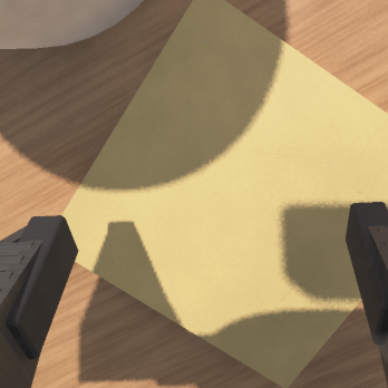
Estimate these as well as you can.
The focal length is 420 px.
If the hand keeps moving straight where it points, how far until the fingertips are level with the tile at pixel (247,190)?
2.1 cm
